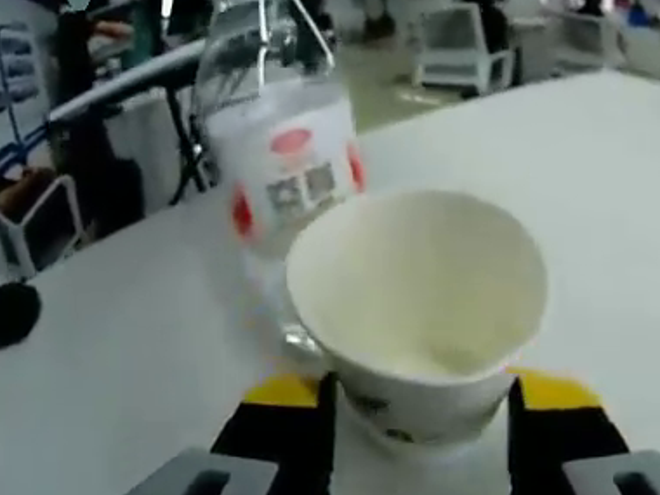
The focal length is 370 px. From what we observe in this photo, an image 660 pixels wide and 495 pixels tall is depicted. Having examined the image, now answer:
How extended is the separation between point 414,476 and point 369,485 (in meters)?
0.017

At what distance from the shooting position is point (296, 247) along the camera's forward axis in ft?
0.334

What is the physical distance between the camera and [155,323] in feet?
0.715

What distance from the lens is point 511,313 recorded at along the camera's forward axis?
9.4 cm

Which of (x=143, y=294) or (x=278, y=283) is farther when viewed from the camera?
(x=143, y=294)

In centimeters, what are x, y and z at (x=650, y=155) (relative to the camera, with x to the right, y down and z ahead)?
(31.4, -8.8, 25.5)

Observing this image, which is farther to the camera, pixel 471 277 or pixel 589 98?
pixel 589 98

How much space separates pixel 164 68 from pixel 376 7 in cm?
540.1

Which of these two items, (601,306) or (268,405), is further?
(601,306)

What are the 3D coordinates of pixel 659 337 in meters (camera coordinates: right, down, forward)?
(0.153, 0.050, 0.120)

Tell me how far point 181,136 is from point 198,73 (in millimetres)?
1309

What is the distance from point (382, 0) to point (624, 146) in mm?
5394

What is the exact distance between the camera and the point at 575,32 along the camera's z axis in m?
1.680

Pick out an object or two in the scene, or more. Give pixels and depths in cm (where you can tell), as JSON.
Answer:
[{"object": "capped water bottle", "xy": [278, 146]}, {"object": "paper cup", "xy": [417, 304], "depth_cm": 12.5}]

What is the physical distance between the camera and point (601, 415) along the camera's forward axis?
6.6cm

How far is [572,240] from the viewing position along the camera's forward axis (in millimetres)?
194

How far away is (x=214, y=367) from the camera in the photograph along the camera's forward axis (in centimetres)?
18.1

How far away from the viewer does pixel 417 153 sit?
0.346 meters
